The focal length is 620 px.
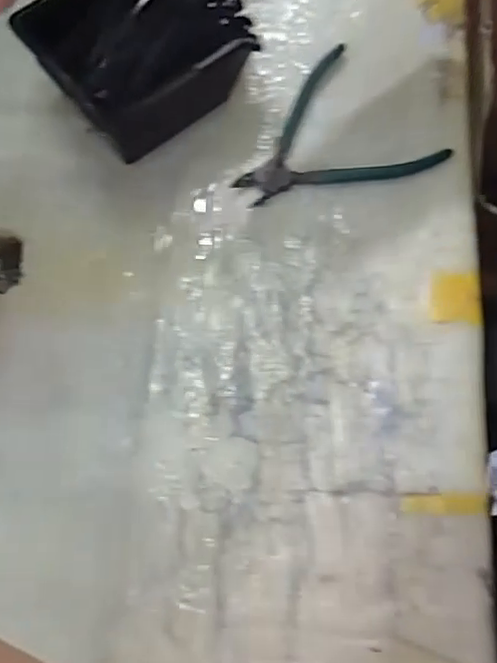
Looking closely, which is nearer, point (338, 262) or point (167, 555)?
point (167, 555)

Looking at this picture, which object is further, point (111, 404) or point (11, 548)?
point (111, 404)

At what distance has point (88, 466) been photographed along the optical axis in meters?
0.378

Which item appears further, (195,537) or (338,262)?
(338,262)

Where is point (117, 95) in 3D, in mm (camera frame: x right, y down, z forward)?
(-86, -155, 412)

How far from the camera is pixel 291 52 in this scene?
479 millimetres

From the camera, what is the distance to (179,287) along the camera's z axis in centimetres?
41.6

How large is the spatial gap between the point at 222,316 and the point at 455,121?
221 millimetres

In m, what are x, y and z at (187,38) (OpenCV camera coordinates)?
(-0.040, -0.193, 0.414)

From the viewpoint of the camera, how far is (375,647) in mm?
340

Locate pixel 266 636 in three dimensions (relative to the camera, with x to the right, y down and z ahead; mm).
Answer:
(10, 169, 344)

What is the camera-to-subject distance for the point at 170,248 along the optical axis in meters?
0.425

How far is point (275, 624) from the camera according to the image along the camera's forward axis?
346 mm

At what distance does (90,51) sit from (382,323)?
10.62 inches

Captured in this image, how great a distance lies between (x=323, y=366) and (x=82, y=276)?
0.570 feet

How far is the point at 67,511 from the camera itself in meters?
0.366

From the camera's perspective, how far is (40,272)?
1.405 ft

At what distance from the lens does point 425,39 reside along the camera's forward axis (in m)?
0.481

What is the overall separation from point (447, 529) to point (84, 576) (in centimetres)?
21.0

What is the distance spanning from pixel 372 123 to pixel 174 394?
242 millimetres

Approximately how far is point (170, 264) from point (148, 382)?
0.083m
